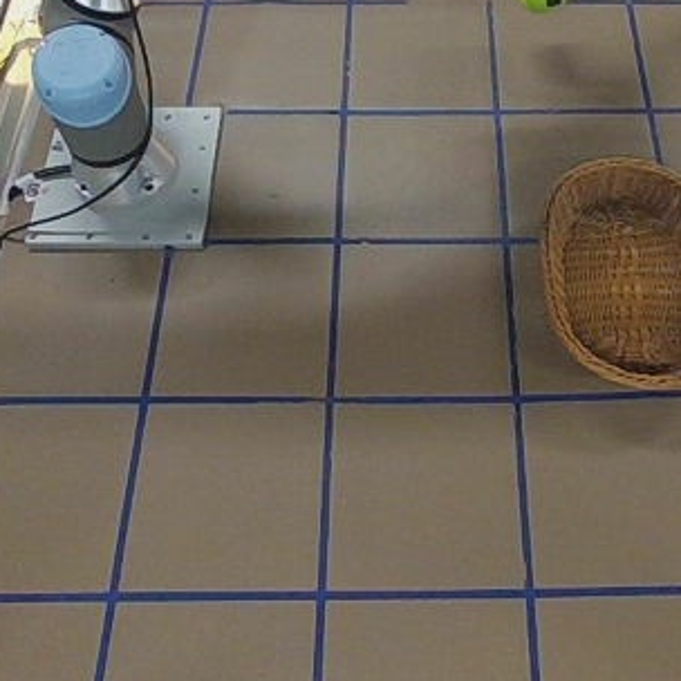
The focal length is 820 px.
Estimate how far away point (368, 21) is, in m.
1.401
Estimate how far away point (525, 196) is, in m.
1.221
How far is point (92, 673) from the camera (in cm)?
91.0
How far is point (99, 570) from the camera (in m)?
0.961
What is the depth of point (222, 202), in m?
1.220
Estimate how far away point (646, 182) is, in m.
1.167
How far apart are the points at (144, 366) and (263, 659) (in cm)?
40.2
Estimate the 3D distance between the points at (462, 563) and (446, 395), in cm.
21.0
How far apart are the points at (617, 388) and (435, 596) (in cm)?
34.7
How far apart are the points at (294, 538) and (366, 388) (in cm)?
20.8
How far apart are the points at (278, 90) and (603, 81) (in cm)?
52.5
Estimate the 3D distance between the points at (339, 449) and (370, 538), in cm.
11.6
